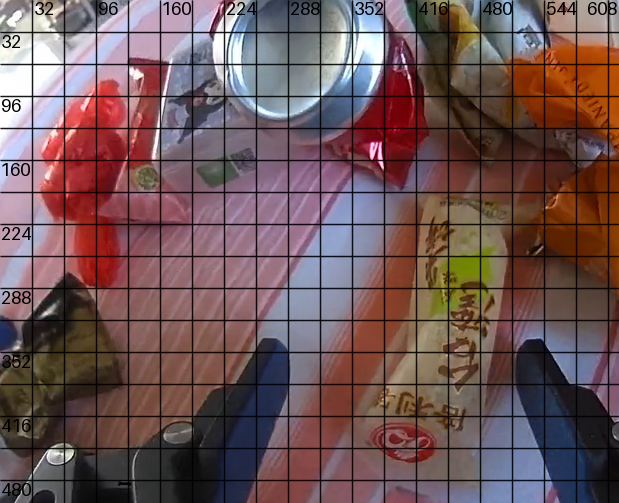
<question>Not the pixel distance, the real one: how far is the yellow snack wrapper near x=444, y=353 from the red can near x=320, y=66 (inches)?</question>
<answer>Around 3.3 inches, point to point.</answer>
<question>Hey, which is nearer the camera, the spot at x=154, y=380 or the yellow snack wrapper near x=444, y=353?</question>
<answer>The yellow snack wrapper near x=444, y=353, by the look of it.</answer>
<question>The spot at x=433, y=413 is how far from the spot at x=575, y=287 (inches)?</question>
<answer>I get 2.4 inches.</answer>
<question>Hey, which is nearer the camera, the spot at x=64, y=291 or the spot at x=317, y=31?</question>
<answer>the spot at x=317, y=31</answer>
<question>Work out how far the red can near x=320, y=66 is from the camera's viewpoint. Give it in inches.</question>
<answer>It's about 4.5 inches away.</answer>
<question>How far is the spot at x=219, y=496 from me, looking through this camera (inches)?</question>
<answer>It's roughly 2.8 inches from the lens.</answer>
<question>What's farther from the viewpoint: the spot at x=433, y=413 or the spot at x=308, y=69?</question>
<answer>That would be the spot at x=308, y=69.</answer>
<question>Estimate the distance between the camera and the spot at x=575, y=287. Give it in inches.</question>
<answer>Maybe 4.4 inches.</answer>
